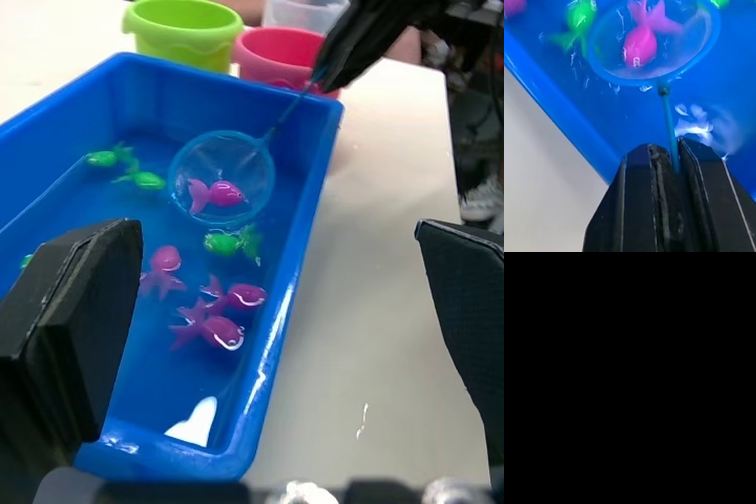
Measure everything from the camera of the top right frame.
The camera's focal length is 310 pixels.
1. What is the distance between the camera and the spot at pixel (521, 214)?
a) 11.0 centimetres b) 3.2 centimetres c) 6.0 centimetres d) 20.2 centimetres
d)
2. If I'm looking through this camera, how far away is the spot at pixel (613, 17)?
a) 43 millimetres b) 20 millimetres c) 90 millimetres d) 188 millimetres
d)
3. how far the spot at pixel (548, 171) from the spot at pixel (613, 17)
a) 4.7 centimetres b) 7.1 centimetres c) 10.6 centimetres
c)
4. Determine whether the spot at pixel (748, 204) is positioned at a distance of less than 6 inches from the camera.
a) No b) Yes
b)
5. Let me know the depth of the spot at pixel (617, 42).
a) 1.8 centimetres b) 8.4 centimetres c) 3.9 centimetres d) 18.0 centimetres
d)
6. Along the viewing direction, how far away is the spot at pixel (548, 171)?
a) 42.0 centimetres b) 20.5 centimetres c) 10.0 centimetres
b)
